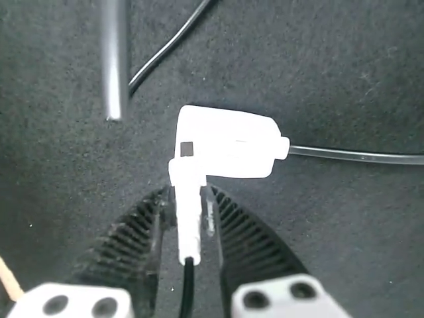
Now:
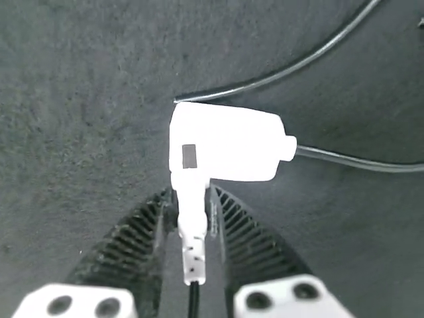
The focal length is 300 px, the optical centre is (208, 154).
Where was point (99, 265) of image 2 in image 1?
on the gripper
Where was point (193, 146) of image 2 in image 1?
moved
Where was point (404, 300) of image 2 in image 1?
out of view
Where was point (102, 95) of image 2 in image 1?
[357, 64]
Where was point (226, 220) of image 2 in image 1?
on the gripper
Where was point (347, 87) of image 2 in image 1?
out of view
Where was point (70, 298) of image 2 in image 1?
on the gripper
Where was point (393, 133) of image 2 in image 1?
out of view
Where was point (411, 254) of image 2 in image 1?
out of view
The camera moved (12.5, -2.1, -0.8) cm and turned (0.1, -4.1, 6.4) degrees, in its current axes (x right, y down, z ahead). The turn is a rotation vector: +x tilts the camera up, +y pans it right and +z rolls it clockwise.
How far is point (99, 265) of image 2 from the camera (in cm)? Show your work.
In image 1: it moves with the camera, so can't triangulate
Depth by eye ~ 8.6 cm
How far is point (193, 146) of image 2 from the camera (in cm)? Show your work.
In image 1: it moved, so can't triangulate
Depth by eye ~ 12.1 cm
